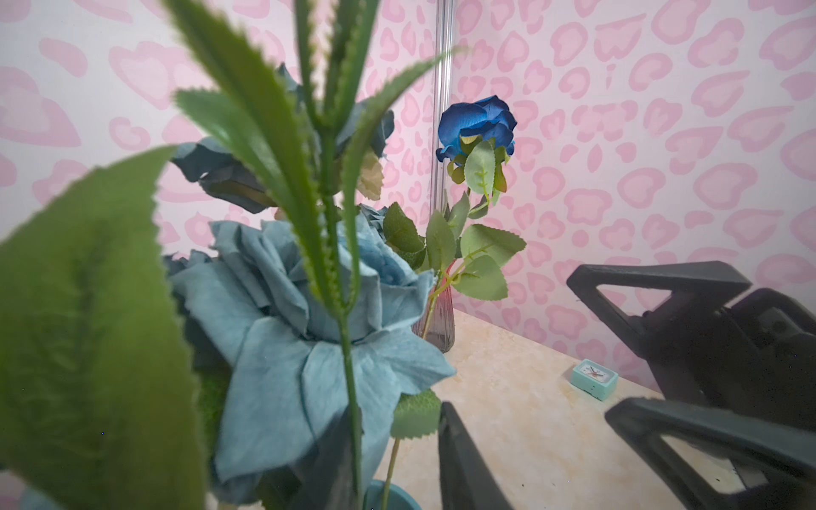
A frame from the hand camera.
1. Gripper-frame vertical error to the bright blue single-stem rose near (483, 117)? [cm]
7.7 centimeters up
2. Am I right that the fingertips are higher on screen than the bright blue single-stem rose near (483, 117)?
no
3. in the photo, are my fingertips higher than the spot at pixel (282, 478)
yes
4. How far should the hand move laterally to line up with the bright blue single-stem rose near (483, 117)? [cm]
7.5 centimeters to the right
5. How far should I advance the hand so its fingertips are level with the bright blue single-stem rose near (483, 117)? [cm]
19.8 centimeters
